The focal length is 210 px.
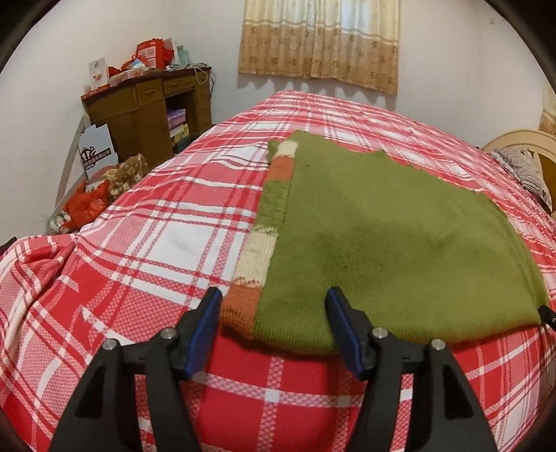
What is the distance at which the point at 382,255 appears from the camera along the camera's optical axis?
122mm

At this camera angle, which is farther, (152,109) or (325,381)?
(152,109)

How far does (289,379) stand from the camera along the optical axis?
0.084 metres

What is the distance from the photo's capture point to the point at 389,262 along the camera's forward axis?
0.120 metres

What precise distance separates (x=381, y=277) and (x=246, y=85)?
2.087m

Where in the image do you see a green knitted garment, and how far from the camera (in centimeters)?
[389, 240], 12.8 centimeters

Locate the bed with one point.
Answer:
[167,243]

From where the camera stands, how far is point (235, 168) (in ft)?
0.720

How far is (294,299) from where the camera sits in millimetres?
103

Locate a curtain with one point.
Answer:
(320, 42)

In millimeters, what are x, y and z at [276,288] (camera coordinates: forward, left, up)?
(106, -3, -27)

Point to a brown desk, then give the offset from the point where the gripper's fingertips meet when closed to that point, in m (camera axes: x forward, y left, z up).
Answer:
[146, 108], offset (0.841, 0.768, 0.823)

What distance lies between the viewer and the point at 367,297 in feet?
0.350

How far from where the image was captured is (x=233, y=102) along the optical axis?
1.743m

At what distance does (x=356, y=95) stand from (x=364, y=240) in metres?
1.986

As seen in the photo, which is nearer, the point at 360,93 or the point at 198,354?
the point at 198,354

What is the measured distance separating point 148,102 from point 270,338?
145.2 cm

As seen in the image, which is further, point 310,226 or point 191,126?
point 191,126

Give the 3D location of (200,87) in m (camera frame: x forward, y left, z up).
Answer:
(1.451, 0.614, 1.300)

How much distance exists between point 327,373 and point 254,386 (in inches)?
1.40

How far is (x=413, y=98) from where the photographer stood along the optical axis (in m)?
1.314
